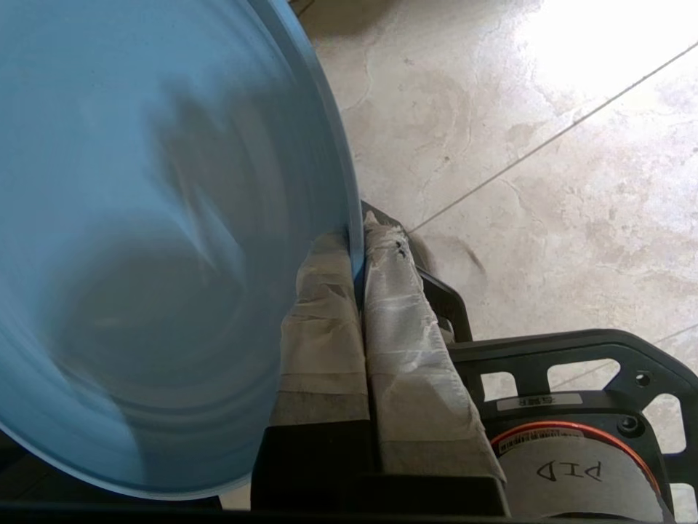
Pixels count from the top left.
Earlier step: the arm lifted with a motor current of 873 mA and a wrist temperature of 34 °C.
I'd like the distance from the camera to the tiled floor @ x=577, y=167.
Around 63.1 cm.
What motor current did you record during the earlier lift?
873 mA
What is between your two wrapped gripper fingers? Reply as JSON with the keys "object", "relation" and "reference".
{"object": "rim of the blue round container", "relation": "between", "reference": "gripper fingers"}
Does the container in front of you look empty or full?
It looks empty
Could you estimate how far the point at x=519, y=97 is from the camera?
Around 61.4 cm.
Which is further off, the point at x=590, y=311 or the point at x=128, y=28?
The point at x=590, y=311.
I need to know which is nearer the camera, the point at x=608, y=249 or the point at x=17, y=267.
The point at x=17, y=267.
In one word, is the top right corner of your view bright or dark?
Bright
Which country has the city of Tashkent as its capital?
Uzbekistan
